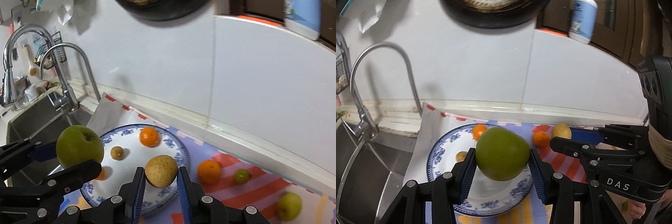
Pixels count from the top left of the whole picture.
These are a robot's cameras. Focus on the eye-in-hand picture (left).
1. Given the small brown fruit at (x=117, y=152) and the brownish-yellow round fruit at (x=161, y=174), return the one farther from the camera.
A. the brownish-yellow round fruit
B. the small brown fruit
B
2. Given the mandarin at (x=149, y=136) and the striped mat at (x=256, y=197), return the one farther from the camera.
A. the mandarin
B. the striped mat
A
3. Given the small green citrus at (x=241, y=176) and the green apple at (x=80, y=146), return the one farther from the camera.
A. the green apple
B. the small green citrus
B
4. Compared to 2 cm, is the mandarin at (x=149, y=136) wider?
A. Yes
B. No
A
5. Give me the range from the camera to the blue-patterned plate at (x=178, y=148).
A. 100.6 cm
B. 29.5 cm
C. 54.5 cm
B
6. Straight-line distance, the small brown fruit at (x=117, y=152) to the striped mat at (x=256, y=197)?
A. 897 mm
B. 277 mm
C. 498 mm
B
